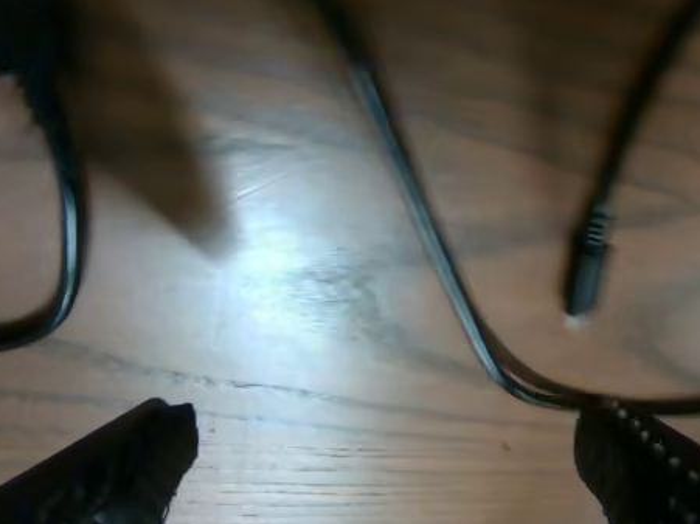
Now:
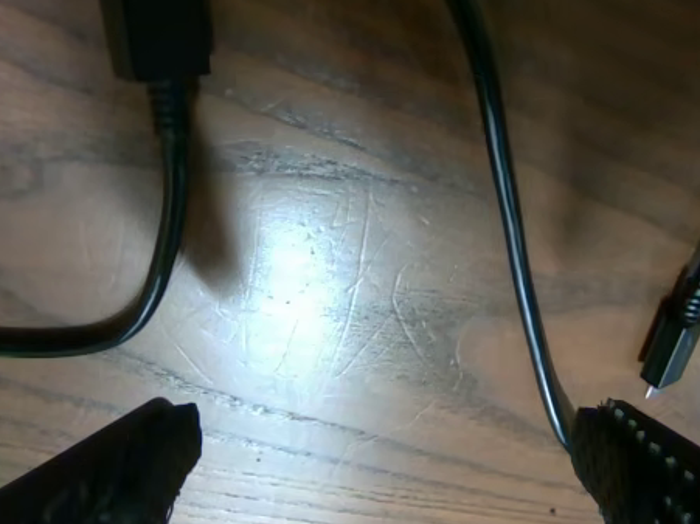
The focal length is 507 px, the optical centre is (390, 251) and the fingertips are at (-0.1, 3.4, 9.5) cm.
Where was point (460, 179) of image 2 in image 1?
[346, 137]
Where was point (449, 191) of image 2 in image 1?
[338, 150]
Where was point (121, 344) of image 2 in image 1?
[51, 334]
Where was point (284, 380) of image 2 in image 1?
[221, 351]
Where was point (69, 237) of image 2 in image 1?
out of view
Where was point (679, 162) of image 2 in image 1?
[556, 97]
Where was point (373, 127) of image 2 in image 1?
[254, 98]
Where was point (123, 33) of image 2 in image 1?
out of view
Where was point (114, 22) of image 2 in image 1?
out of view
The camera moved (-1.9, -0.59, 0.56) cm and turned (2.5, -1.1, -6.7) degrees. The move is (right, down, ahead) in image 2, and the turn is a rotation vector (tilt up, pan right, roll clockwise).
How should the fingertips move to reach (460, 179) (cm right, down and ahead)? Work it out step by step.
Match in image 1: (346, 137)
Lens distortion: small
With the camera's turn undone = (346, 137) rotated by (-2.5, 1.1, 6.7) degrees = (368, 156)
Shift in x = 368 - 460 = -92 px
Pixels from centre = 368 - 390 = -22 px
Depth = (focal length · move right - pixels from centre · move ahead) / shift = (507 · (-1.9) - (-22) · 0.56) / (-92) = (-963.3 - (-12.32)) / (-92) = -950.98 / (-92) = 10.3 cm
Right of the camera = (x - centre x) · depth / focal length = (460 - 390) · 10.3 / 507 = 1.4 cm
Down from the camera = (y - centre y) · depth / focal length = (179 - 251) · 10.3 / 507 = -1.5 cm
Offset = (right, down, depth) - fingertips = (1.4, -1.5, 10.3) - (-0.1, 3.4, 9.5) = (1.5, -4.9, 0.8) cm
Would the fingertips close on that exact spot? no
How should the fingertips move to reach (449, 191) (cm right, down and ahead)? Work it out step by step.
Match in image 1: (338, 150)
Lens distortion: small
With the camera's turn undone = (338, 150) rotated by (-2.5, 1.1, 6.7) degrees = (359, 168)
Shift in x = 359 - 449 = -90 px
Pixels from centre = 359 - 390 = -31 px
Depth = (focal length · move right - pixels from centre · move ahead) / shift = (507 · (-1.9) - (-31) · 0.56) / (-90) = (-963.3 - (-17.36)) / (-90) = -945.94 / (-90) = 10.5 cm
Right of the camera = (x - centre x) · depth / focal length = (449 - 390) · 10.5 / 507 = 1.2 cm
Down from the camera = (y - centre y) · depth / focal length = (191 - 251) · 10.5 / 507 = -1.2 cm
Offset = (right, down, depth) - fingertips = (1.2, -1.2, 10.5) - (-0.1, 3.4, 9.5) = (1.3, -4.6, 1.0) cm
Would the fingertips close on that exact spot? no
